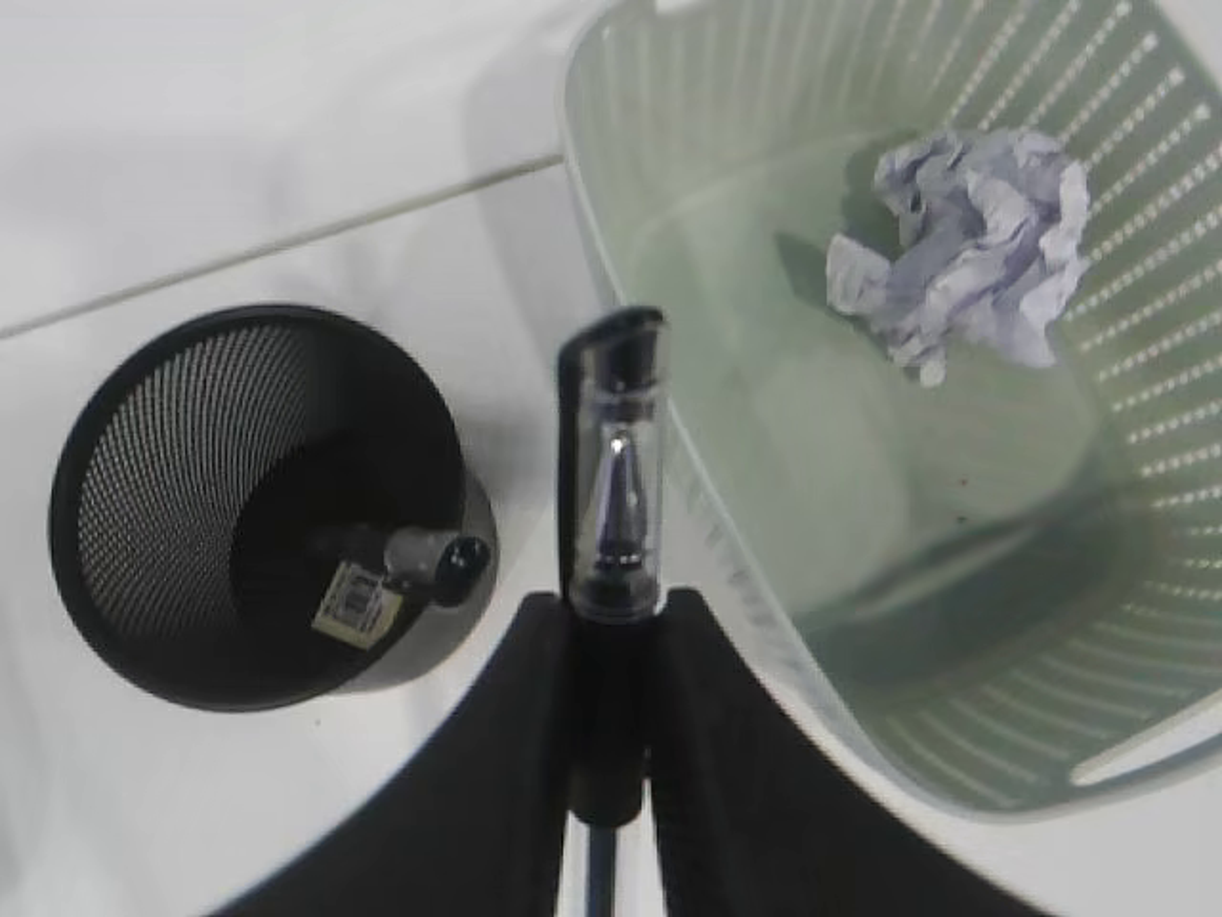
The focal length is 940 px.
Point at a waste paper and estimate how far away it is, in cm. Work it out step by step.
Location: (974, 237)
Edges: (825, 260), (1081, 254)
Size in the image = √((1081 - 825)² + (260 - 254)²) = 256 px
Actual size ≈ 6.8 cm
Depth = focal length · actual size / size in the image = 940 · 6.8 / 256 = 25.0 cm
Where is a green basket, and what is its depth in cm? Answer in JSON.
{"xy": [1146, 633], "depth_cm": 26.2}
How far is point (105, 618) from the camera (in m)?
0.191
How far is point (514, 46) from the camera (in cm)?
32.9
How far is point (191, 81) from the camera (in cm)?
32.5
